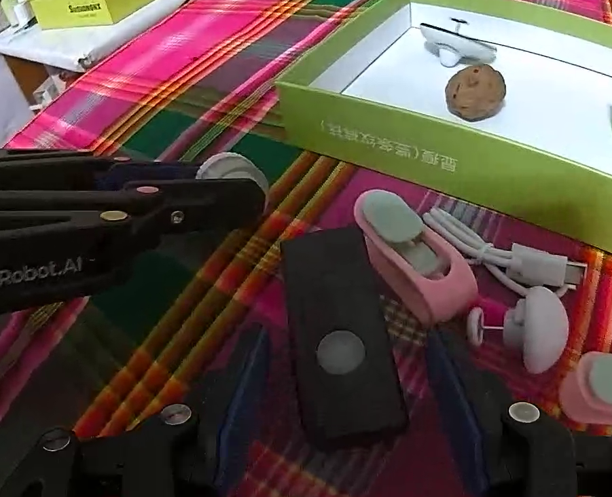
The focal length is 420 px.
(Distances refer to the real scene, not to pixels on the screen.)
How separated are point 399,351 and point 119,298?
0.366 feet

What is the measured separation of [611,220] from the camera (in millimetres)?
115

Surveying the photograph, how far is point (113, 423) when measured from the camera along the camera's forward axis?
12.7 cm

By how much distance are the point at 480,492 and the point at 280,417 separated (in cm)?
6.9

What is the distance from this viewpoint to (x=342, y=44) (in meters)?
0.19

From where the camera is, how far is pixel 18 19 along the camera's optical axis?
60.8cm

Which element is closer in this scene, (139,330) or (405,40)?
(139,330)

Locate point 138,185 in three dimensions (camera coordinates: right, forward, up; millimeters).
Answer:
(-55, 128, 20)

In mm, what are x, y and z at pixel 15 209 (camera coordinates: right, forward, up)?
(-80, 94, 9)

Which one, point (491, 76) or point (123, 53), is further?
point (123, 53)

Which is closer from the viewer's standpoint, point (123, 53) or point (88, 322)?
point (88, 322)

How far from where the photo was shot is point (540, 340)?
0.10 metres

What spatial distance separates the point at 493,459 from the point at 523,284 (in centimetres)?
7.6

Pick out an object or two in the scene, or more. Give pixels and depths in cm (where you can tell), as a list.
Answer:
- grey knob (542,316): 9.9 cm
- white cable (511,259)

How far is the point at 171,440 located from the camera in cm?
7.2

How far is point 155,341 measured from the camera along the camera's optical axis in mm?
144

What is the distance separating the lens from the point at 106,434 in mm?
124

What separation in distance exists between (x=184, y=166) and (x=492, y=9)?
20.2 cm
